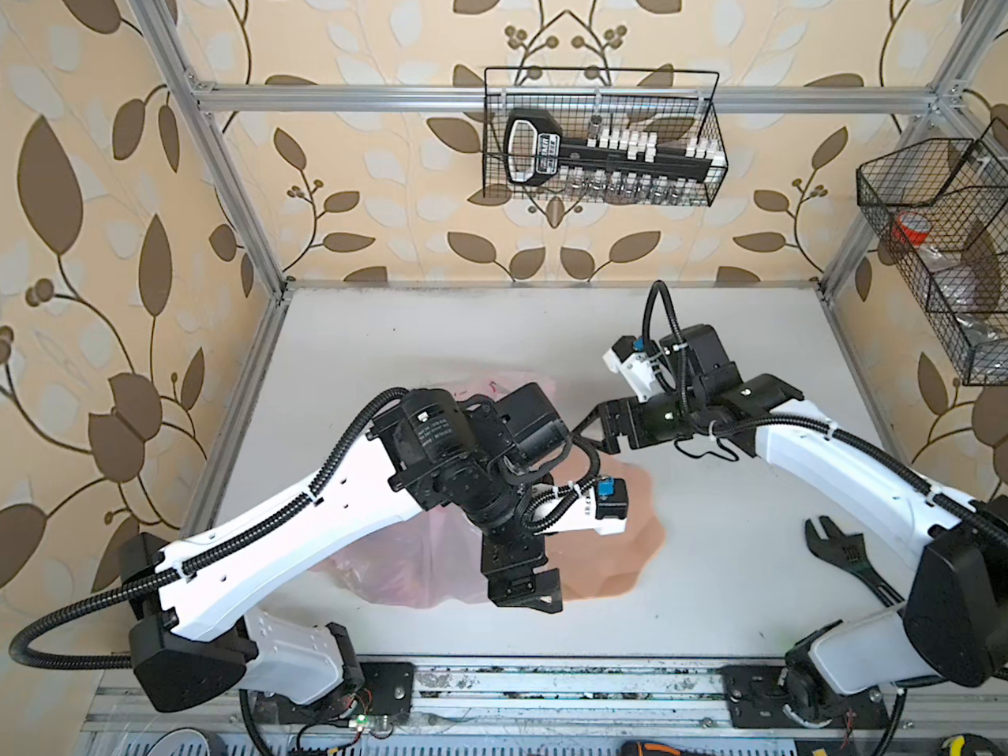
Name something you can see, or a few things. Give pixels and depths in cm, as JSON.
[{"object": "aluminium frame post", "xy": [276, 274], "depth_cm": 123.9}]
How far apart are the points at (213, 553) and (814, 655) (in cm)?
62.2
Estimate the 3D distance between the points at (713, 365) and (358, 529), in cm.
42.7
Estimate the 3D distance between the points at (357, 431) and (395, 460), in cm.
3.8
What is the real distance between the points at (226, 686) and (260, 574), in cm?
12.1
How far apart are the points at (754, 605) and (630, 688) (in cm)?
27.3
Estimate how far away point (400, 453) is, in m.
0.430
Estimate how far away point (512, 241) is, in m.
1.181
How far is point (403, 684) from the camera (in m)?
0.756
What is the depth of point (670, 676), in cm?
77.4
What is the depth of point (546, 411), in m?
0.489
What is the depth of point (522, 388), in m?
0.503
